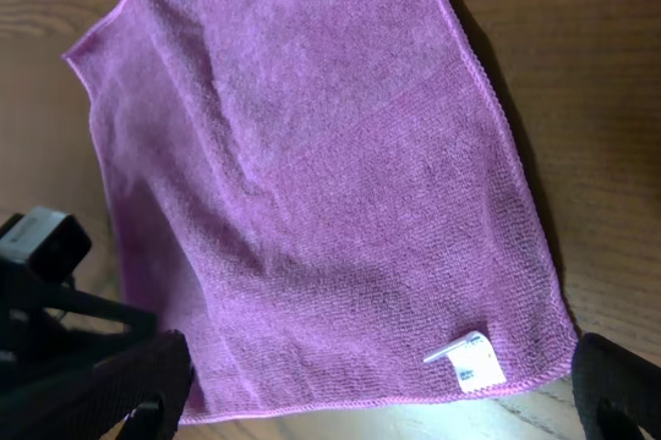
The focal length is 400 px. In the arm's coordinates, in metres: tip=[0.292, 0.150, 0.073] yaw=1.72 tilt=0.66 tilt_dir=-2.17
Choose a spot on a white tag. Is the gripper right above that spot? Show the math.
White tag: pixel (469, 352)
Spot straight below the gripper: (475, 302)
Offset right in the picture ≈ -0.002 m
Offset up in the picture ≈ -0.021 m
Picture right, in the arm's axes = (cos(yaw), sin(yaw)) = (cos(1.72), sin(1.72)) = (-0.149, 0.989)
Picture up, in the arm's axes = (-sin(yaw), cos(yaw)) = (-0.989, -0.149)
Move = offset right × picture right + offset up × picture up = -0.002 × (-0.149, 0.989) + (-0.021) × (-0.989, -0.149) = (0.021, 0.001) m
Goal = tip + move = (0.292, 0.150) + (0.021, 0.001) = (0.313, 0.151) m
Length of the move = √(0.021² + 0.001²) = 0.021 m
Lined up (within 0.02 m)? 0.021 ≥ 0.02, so no
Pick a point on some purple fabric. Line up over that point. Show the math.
Purple fabric: pixel (327, 227)
Spot straight below the gripper: (475, 302)
Offset right in the picture ≈ -0.077 m
Offset up in the picture ≈ 0.030 m
Picture right, in the arm's axes = (cos(yaw), sin(yaw)) = (cos(1.72), sin(1.72)) = (-0.149, 0.989)
Picture up, in the arm's axes = (-sin(yaw), cos(yaw)) = (-0.989, -0.149)
Move = offset right × picture right + offset up × picture up = -0.077 × (-0.149, 0.989) + 0.030 × (-0.989, -0.149) = (-0.018, -0.081) m
Goal = tip + move = (0.292, 0.150) + (-0.018, -0.081) = (0.274, 0.069) m
Length of the move = √((-0.018)² + (-0.081)²) = 0.083 m
Lined up already (within 0.02 m)? 0.083 ≥ 0.02, so no
